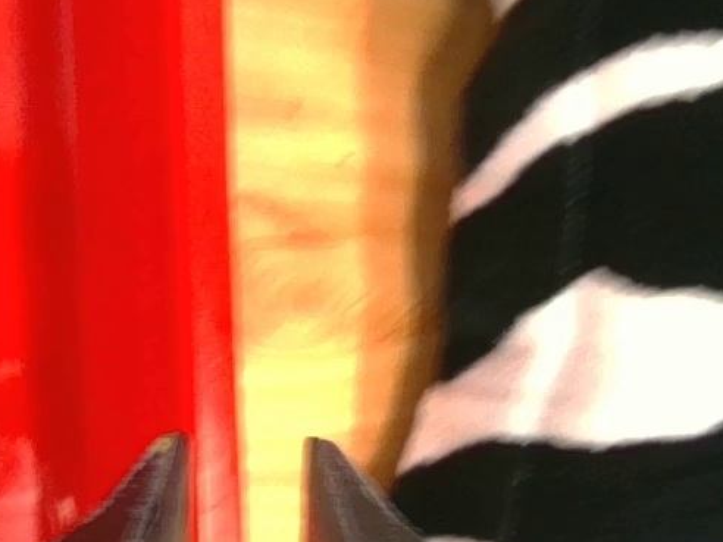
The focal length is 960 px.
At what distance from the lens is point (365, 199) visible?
1.134 ft

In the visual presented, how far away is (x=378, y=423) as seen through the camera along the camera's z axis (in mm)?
344

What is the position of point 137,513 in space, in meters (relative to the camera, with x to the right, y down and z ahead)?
(-0.026, 0.028, 0.105)

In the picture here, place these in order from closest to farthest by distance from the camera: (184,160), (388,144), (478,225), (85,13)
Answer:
(184,160)
(85,13)
(478,225)
(388,144)

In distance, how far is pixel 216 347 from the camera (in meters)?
0.233

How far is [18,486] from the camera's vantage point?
276 millimetres

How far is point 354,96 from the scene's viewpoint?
0.345m

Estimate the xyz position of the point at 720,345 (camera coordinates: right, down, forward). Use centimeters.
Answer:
(9.8, 2.1, 27.6)

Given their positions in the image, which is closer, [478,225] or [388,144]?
[478,225]

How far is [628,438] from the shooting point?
0.284 metres

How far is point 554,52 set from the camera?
0.299 metres

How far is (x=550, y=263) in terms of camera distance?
0.299 m

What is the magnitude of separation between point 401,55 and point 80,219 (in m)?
0.138

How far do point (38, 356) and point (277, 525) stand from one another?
0.332 ft

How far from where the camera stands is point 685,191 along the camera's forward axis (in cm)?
28.0

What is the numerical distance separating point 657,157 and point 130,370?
0.160 m

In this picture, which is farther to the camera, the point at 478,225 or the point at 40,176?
the point at 478,225

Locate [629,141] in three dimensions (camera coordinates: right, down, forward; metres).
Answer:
(0.075, -0.036, 0.286)

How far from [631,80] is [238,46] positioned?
12.5 centimetres

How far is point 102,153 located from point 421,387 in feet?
0.489

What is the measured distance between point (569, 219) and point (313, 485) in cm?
19.1

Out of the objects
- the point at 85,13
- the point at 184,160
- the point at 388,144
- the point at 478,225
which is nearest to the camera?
the point at 184,160
